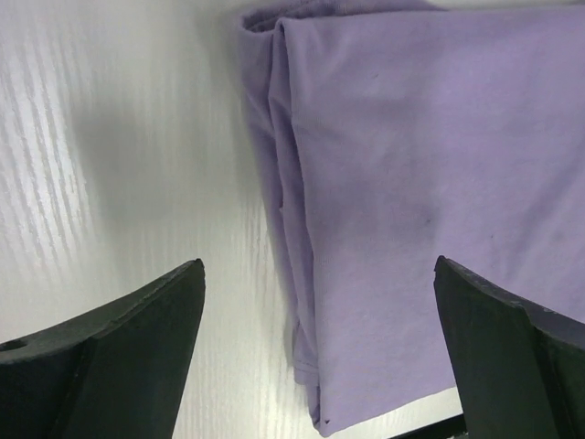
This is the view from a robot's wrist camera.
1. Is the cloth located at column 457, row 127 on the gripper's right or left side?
Right.
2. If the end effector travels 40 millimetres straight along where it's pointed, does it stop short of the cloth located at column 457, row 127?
Yep.
